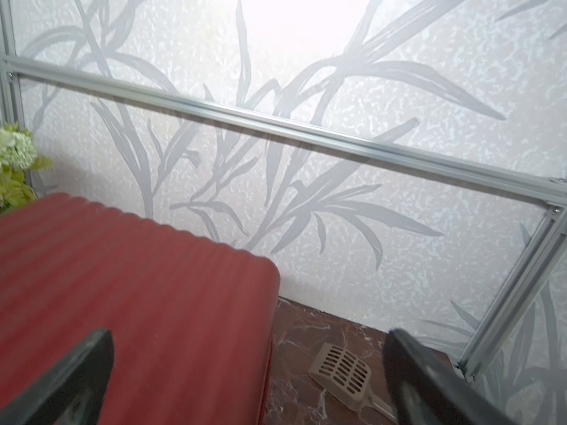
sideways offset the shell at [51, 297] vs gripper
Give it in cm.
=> Left: 20 cm
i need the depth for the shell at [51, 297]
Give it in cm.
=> 28 cm
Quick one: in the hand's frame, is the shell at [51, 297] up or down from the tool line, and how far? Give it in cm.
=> Down: 13 cm
